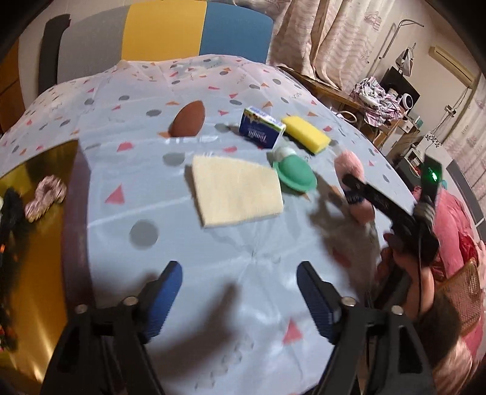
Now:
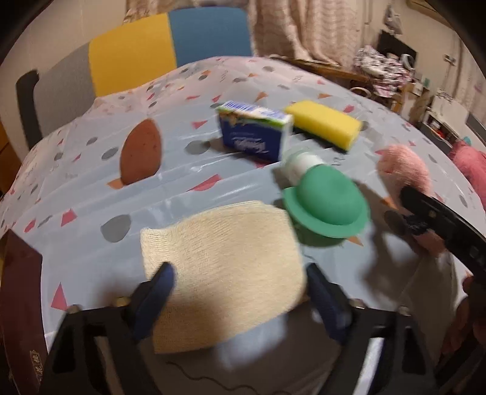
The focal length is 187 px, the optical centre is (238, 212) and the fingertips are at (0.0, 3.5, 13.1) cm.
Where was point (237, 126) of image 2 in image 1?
[253, 123]
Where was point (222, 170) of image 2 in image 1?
[238, 144]
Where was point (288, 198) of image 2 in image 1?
[274, 166]
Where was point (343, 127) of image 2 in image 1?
[316, 139]
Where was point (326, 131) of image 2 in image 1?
[303, 138]
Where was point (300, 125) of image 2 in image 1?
[288, 131]
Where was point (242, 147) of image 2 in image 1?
[252, 135]
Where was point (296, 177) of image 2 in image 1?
[280, 158]
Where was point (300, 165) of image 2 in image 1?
[283, 153]
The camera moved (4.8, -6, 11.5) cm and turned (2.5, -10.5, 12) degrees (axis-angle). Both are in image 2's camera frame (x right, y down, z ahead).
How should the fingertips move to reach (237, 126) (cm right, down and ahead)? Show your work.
Same point in image 1: (253, 123)
Lens distortion: small
Corrected for the turn = (253, 123) rotated by (-2.5, 10.5, -12) degrees = (269, 126)
Disparity in x = 269 - 237 = 32 px
Pixels from centre = 269 - 238 = 31 px
Depth = (focal length × move right - pixels from centre × move ahead) / disparity = (187 × 4.8 - 31 × 11.5) / 32 = (897.6 - 356.5) / 32 = 541.1 / 32 = 16.9 cm
Right of the camera ≈ -0.1 cm
Down from the camera ≈ -8.4 cm
From the fingertips = (right, down, depth) - fingertips = (-0.1, -8.4, 16.9) - (0.0, 3.5, 13.1) = (-0.1, -11.9, 3.8) cm
Between the fingers? no
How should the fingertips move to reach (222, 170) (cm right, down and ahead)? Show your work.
Same point in image 1: (238, 144)
Lens distortion: small
Corrected for the turn = (238, 144) rotated by (-2.5, 10.5, -12) degrees = (259, 150)
Disparity in x = 259 - 222 = 37 px
Pixels from centre = 259 - 238 = 21 px
Depth = (focal length × move right - pixels from centre × move ahead) / disparity = (187 × 4.8 - 21 × 11.5) / 37 = (897.6 - 241.5) / 37 = 656.1 / 37 = 17.7 cm
Right of the camera = (x - centre x) × depth / focal length = (222 - 238) × 17.7 / 187 = -1.5 cm
Down from the camera = (y - centre y) × depth / focal length = (170 - 212) × 17.7 / 187 = -4.0 cm
From the fingertips = (right, down, depth) - fingertips = (-1.5, -4.0, 17.7) - (0.0, 3.5, 13.1) = (-1.5, -7.5, 4.6) cm
Between the fingers? no
